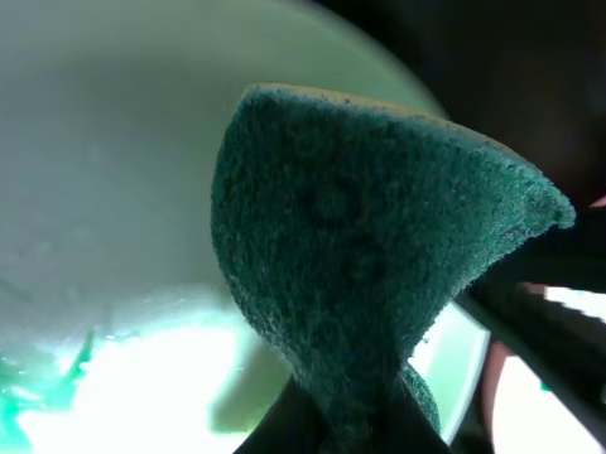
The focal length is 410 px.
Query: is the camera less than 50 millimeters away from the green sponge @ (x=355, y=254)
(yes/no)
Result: No.
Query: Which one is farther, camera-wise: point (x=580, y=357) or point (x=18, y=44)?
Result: Point (x=580, y=357).
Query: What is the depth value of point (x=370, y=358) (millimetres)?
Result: 73 millimeters.
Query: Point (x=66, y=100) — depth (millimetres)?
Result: 86 millimeters.
